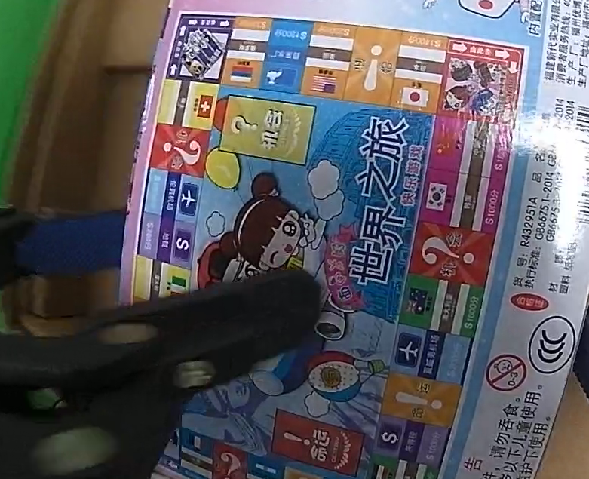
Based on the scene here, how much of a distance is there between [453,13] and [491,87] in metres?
0.02

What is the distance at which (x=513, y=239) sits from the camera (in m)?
0.09

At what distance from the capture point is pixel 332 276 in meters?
0.11

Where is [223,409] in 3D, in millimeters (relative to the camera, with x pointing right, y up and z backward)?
(-21, -46, -121)

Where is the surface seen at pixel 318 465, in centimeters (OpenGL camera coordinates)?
(0.4, -6.0, -11.3)

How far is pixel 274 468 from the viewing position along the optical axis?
11.8cm

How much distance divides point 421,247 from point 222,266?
0.05 meters

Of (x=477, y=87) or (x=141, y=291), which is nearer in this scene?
(x=477, y=87)

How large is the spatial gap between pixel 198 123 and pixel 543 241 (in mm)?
87

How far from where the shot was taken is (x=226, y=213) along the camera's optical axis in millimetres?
115

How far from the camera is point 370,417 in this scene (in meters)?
0.11

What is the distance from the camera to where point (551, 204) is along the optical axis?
3.47 inches

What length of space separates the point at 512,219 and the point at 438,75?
3.6 centimetres

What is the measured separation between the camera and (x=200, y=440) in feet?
0.41

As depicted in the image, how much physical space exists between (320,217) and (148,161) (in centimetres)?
5.1

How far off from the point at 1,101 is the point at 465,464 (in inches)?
15.26

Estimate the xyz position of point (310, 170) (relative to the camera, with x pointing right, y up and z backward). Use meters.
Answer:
(0.004, 0.016, -0.106)

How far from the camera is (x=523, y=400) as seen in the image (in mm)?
94

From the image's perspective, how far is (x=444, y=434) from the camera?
101 millimetres
